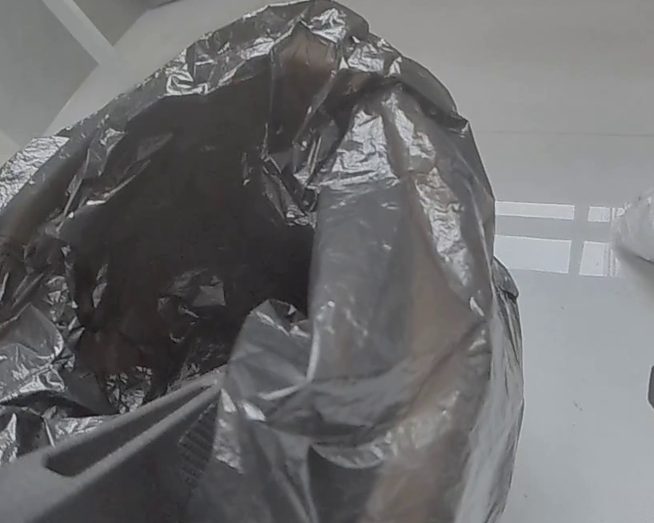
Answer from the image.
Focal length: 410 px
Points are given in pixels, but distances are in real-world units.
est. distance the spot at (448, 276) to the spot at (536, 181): 317 mm
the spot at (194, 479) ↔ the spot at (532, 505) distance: 261 mm
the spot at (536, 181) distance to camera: 338 mm
